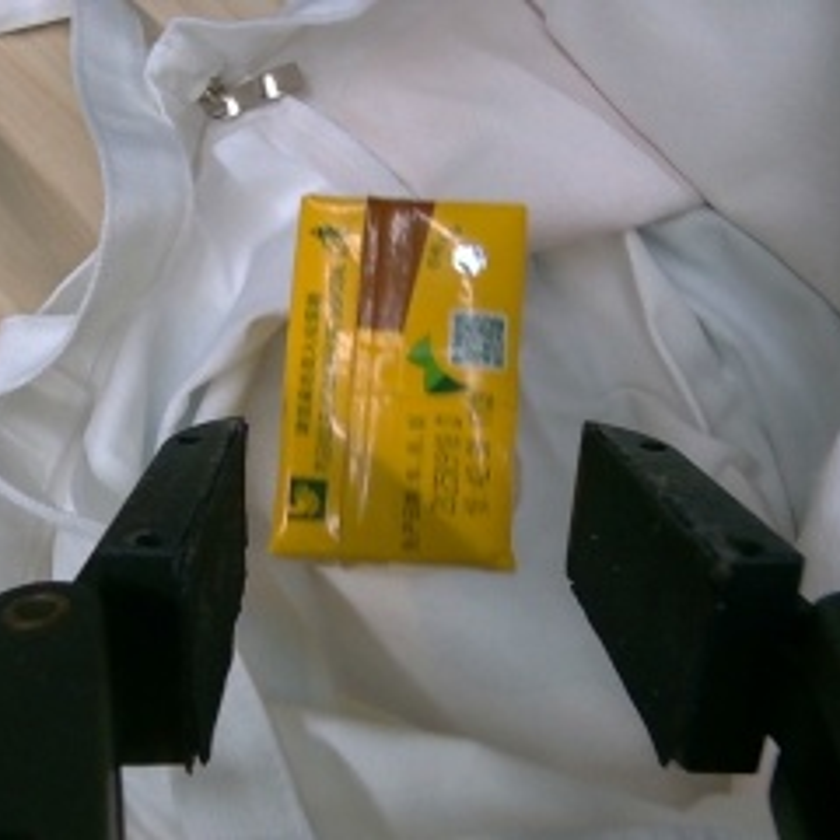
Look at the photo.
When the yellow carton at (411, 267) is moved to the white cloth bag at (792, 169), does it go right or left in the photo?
Right.
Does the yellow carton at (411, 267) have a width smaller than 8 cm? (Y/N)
Y.
